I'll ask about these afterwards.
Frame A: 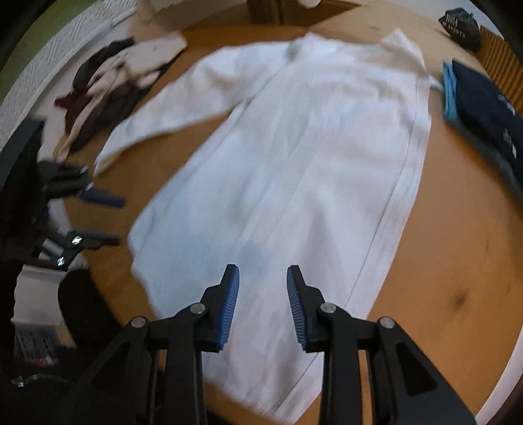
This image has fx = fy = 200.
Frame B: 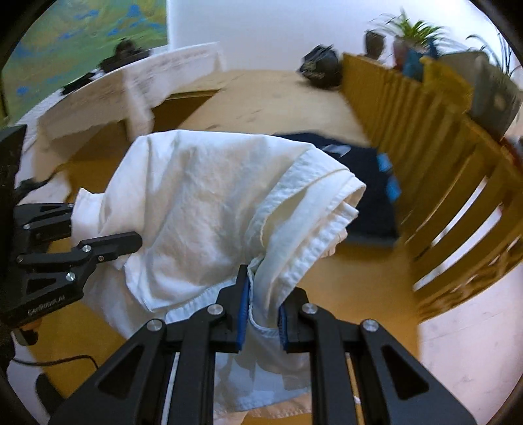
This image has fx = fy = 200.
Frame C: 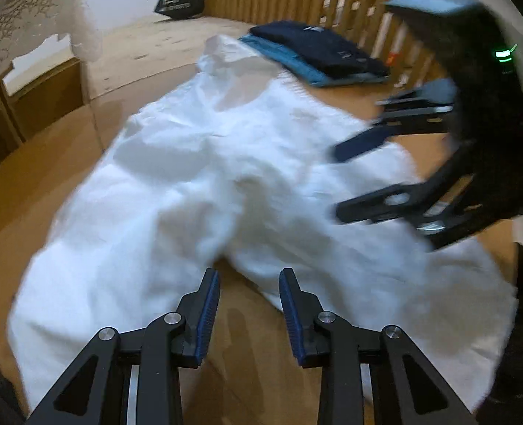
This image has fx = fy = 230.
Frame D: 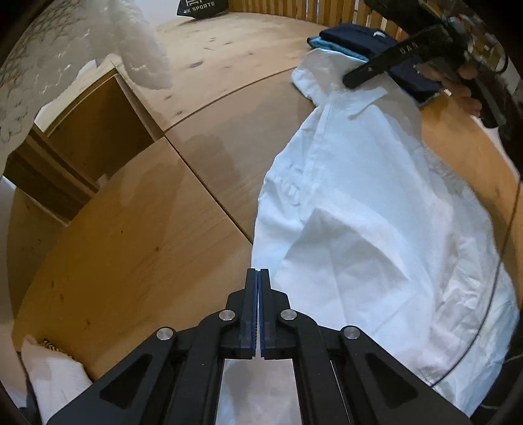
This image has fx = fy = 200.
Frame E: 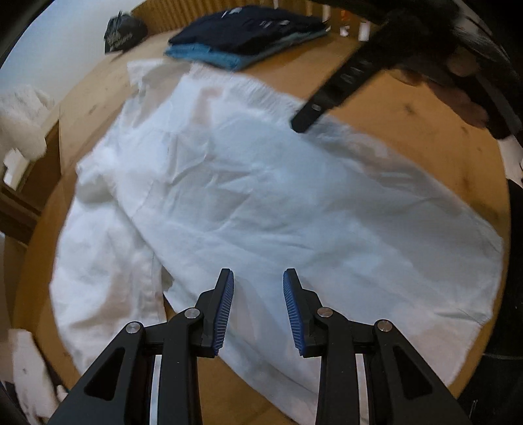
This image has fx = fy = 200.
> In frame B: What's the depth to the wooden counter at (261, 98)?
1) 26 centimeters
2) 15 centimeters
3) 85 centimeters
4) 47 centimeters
3
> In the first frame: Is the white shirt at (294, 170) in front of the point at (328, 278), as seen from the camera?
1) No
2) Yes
1
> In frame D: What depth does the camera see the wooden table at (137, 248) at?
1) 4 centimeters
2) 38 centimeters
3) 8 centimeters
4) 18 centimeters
4
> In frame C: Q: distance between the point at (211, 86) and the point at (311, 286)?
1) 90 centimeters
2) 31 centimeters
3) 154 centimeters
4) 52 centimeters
2
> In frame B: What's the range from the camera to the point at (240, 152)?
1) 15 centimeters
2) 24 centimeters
1
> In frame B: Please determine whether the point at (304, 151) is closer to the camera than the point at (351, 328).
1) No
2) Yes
1
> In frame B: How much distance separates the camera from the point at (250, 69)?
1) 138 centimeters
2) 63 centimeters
1
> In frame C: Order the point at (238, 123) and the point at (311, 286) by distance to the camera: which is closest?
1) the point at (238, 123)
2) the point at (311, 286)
2
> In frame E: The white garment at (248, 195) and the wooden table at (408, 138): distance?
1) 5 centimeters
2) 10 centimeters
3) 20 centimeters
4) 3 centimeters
3
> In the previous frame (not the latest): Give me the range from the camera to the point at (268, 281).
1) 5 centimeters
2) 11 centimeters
2
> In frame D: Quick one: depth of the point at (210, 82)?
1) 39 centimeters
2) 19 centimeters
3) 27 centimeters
3
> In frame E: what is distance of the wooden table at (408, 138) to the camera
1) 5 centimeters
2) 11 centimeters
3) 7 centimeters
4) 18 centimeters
4
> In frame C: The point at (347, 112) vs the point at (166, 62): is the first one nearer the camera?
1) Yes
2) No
1
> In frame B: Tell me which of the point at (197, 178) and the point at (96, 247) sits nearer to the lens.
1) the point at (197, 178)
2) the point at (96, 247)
2
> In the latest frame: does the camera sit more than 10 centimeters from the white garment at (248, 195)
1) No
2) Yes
2
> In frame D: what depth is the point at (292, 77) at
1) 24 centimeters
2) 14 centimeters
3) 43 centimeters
1
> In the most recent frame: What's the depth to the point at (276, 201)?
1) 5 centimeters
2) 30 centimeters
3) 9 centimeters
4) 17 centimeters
4
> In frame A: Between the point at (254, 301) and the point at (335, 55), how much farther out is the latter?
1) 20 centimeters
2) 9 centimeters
2
